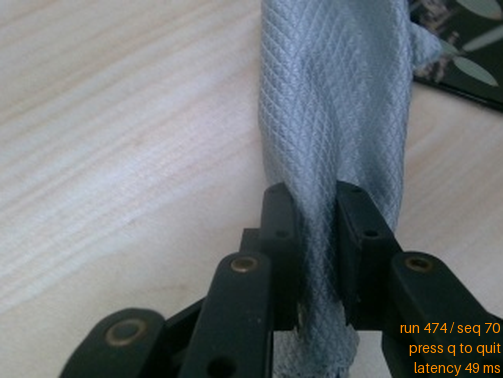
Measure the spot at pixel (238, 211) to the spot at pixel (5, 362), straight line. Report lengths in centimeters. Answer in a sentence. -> The distance is about 9.0 cm.
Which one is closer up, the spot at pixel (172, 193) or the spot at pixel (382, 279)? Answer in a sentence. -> That would be the spot at pixel (382, 279).
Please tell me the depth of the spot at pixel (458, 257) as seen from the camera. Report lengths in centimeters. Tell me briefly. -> Looks like 12.9 cm.
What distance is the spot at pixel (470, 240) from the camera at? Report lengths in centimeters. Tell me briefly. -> About 13.0 cm from the camera.
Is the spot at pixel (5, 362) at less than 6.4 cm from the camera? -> No
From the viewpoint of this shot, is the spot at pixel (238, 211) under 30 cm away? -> Yes
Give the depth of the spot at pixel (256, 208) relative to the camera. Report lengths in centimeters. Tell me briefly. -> Looks like 12.6 cm.
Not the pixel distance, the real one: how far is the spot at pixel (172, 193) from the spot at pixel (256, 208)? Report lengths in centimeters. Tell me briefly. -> Estimated: 3.1 cm.
